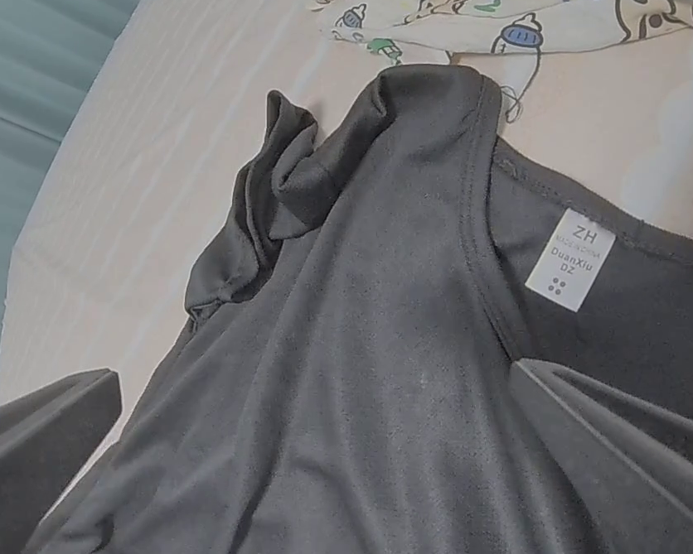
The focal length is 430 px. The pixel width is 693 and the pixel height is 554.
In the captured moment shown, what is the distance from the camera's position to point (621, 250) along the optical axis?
5.40 inches

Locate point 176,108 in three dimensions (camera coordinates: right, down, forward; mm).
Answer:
(-195, -188, 441)

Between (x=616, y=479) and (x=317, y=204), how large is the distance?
0.590 ft

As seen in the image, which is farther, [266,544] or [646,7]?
[266,544]

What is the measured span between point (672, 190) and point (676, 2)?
70 mm

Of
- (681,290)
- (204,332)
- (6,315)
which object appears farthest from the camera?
(6,315)

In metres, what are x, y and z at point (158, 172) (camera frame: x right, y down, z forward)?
(-0.200, -0.105, 0.421)

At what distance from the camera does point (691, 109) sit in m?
0.126

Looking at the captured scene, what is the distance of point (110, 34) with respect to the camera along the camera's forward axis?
44.76 inches

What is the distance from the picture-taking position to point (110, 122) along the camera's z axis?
0.651m

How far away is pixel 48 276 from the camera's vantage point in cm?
67.5

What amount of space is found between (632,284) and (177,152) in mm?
400

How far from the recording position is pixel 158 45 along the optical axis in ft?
1.914

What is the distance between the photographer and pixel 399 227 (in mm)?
191

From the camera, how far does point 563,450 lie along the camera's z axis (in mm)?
87

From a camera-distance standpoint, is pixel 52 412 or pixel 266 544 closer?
pixel 52 412

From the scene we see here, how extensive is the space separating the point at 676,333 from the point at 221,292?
0.231 metres

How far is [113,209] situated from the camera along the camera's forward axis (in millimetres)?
497

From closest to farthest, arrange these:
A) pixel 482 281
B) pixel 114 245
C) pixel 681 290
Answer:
pixel 681 290 → pixel 482 281 → pixel 114 245

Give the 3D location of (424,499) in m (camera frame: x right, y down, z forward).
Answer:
(0.031, 0.087, 0.165)

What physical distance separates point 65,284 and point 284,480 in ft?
1.760

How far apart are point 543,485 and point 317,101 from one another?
242 millimetres

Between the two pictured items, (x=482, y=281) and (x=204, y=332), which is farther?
(x=204, y=332)
